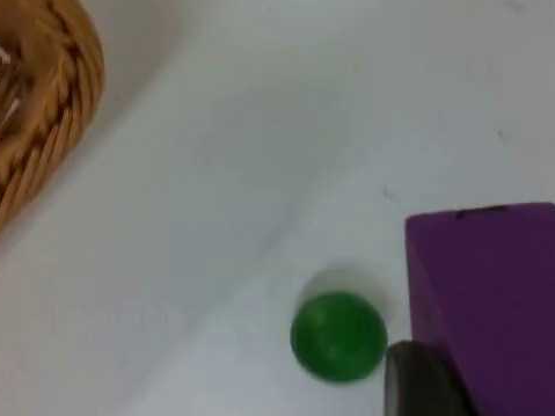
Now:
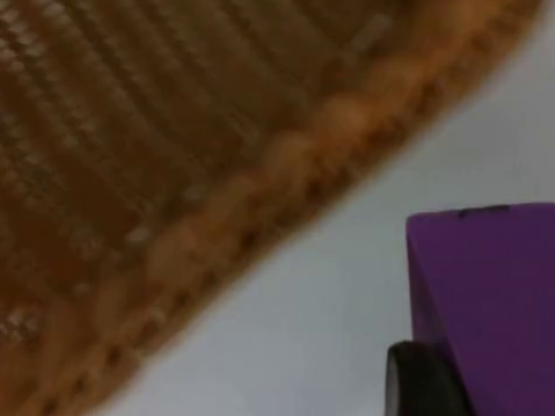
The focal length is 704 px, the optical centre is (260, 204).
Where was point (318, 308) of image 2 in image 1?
[76, 356]
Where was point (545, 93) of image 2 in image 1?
[246, 109]
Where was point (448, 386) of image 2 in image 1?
on the gripper
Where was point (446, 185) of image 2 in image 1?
[172, 215]
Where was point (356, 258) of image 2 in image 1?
[102, 302]
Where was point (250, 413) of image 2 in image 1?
out of view
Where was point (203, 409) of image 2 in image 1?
out of view
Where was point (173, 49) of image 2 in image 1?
out of view
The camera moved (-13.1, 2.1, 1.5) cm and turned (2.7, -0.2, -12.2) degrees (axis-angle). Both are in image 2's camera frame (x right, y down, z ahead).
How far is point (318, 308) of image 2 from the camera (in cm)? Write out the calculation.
Same point in image 1: (76, 356)
Lens distortion: small
Without the rotation = (76, 356) rotated by (-2.7, 0.2, 12.2) degrees = (45, 348)
Disparity in x = 45 - 318 = -273 px
Pixels from centre = 45 - 260 = -215 px
Depth = (focal length × move right - pixels from centre × move ahead) / disparity = (704 × (-13.1) - (-215) × 1.5) / (-273) = (-9222.4 - (-322.5)) / (-273) = -8899.9 / (-273) = 32.6 cm
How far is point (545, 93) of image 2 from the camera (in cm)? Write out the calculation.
Same point in image 1: (246, 109)
Lens distortion: small
Without the rotation = (246, 109) rotated by (-2.7, 0.2, 12.2) degrees = (265, 142)
Disparity in x = 265 - 545 = -280 px
Pixels from centre = 265 - 260 = 5 px
Depth = (focal length × move right - pixels from centre × move ahead) / disparity = (704 × (-13.1) - 5 × 1.5) / (-280) = (-9222.4 - 7.5) / (-280) = -9229.9 / (-280) = 33.0 cm
